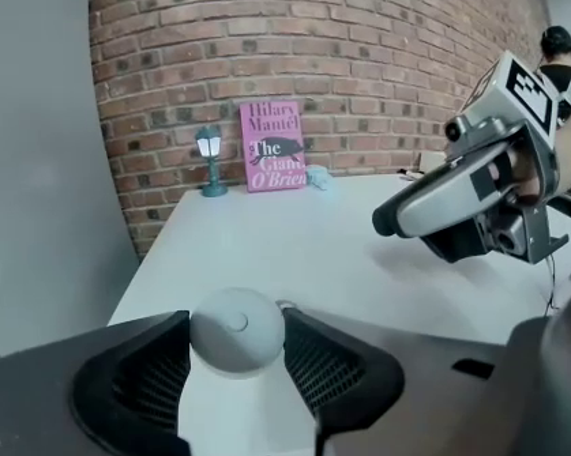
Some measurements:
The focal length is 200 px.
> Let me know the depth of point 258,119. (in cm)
about 50.0 centimeters
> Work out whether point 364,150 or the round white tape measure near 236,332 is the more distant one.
point 364,150
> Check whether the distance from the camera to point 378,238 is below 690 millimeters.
yes
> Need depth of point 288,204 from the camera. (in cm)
about 47.4 centimeters
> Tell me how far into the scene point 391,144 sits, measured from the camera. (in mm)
about 700 millimeters
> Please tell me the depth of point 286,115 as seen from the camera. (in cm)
about 51.7 centimeters
